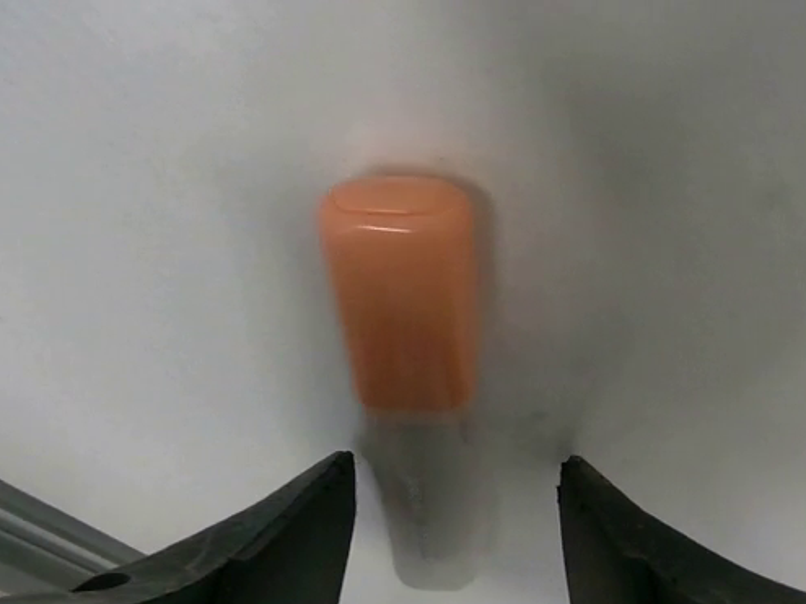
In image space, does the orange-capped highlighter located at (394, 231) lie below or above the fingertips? Above.
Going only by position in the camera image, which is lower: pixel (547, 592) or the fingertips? Pixel (547, 592).
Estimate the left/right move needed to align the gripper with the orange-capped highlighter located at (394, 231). Left by 0.6 cm.
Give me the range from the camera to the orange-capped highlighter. 9.2 cm.
